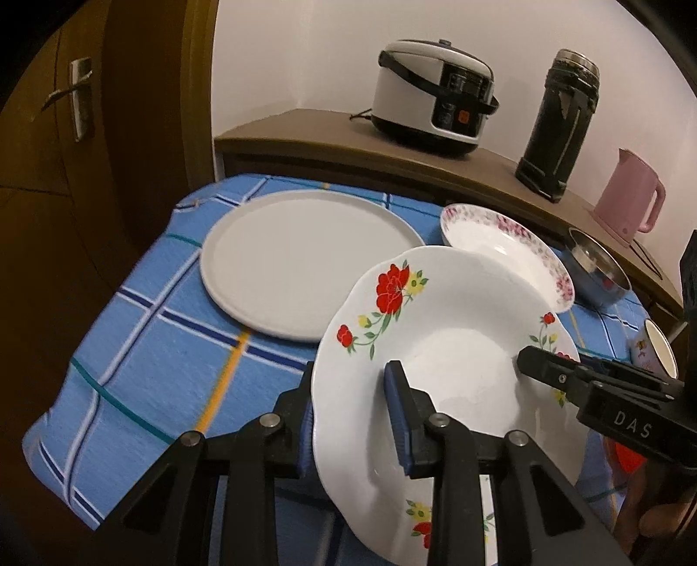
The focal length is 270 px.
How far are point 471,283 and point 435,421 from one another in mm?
102

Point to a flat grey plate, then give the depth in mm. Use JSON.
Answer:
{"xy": [300, 256], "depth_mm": 223}

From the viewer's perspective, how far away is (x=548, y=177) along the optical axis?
35.5cm

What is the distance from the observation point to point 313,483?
0.109 meters

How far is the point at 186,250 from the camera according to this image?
0.691 ft

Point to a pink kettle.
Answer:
(630, 196)

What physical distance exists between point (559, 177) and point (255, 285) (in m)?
0.527

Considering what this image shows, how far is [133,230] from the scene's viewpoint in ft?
1.322

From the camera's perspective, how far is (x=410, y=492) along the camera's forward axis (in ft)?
0.305

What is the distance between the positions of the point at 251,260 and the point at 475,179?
0.330 m

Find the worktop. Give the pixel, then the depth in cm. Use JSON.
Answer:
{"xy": [143, 361], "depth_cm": 13.3}

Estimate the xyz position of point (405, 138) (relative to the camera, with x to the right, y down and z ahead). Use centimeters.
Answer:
(9.1, -26.9, 38.2)

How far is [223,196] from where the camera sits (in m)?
0.275

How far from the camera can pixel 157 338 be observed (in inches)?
5.84

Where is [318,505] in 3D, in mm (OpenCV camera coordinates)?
(-16, 100, 102)

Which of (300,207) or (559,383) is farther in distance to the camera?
(300,207)

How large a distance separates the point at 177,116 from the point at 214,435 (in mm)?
378

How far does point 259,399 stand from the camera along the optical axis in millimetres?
137

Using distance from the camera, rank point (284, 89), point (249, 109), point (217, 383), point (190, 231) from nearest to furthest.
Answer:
1. point (217, 383)
2. point (190, 231)
3. point (249, 109)
4. point (284, 89)

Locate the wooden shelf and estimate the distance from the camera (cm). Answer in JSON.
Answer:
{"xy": [331, 135], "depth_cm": 38.3}

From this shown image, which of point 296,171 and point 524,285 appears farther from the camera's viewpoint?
point 296,171

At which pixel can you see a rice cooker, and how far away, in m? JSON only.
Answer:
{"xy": [433, 98], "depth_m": 0.308}

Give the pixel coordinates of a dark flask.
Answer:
(559,126)
